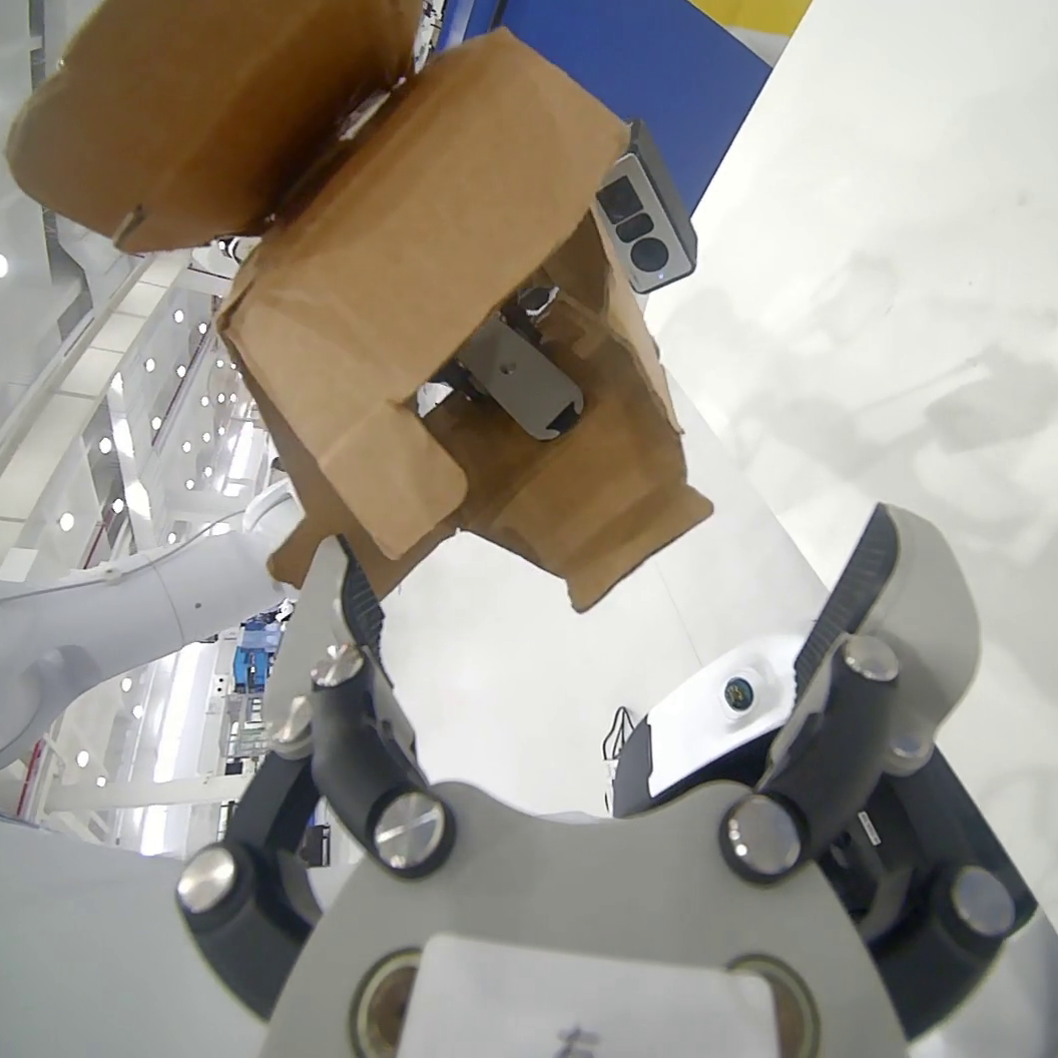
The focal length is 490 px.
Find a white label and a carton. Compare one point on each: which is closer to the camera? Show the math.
White label: at (480, 997), depth ≈ 4.4 cm
Carton: at (413, 277), depth ≈ 8.3 cm
Depths: 4.4 < 8.3
Answer: white label
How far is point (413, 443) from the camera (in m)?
0.080
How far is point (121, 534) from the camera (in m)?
4.713
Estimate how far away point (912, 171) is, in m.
0.317
